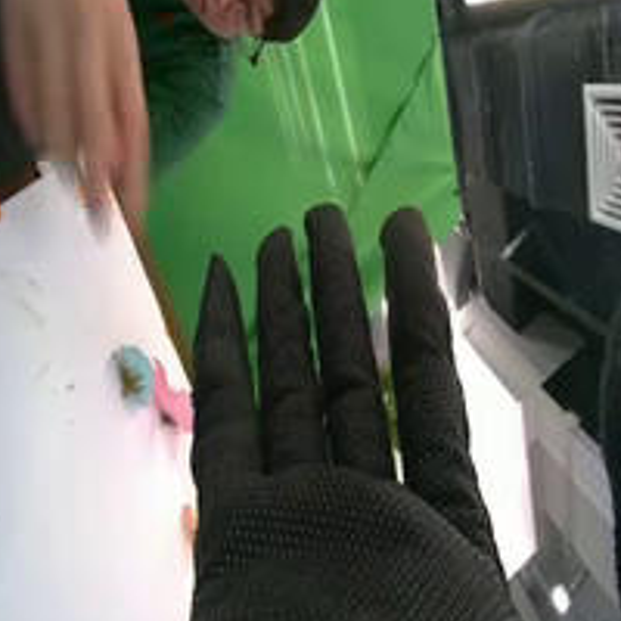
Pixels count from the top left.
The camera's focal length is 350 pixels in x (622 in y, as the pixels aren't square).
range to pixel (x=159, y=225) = 4.7 feet
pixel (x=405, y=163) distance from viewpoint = 5.4 feet
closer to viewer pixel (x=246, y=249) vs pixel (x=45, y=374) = pixel (x=45, y=374)
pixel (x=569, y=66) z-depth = 7.9 feet
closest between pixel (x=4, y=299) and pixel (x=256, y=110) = pixel (x=4, y=299)
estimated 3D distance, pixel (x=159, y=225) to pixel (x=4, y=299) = 4.1 feet
